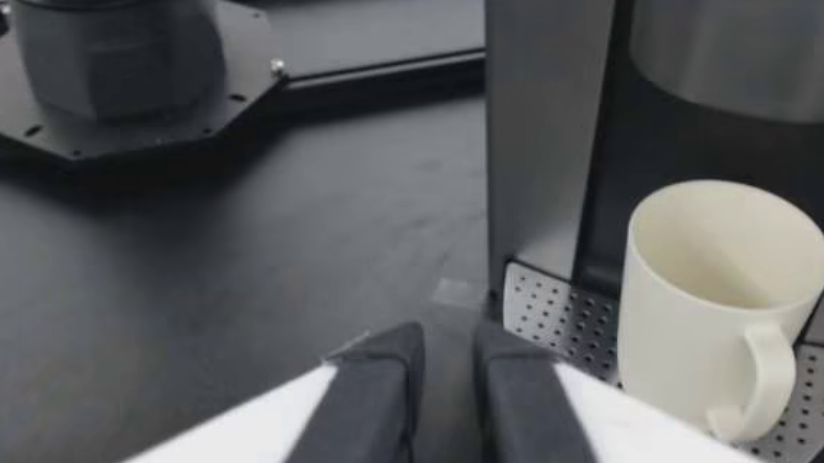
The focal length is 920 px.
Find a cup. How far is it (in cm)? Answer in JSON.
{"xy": [727, 266], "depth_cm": 41.7}
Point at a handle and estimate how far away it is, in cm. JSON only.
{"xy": [730, 423], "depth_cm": 38.3}
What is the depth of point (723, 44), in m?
0.276
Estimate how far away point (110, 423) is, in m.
0.451
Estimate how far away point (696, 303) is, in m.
0.344
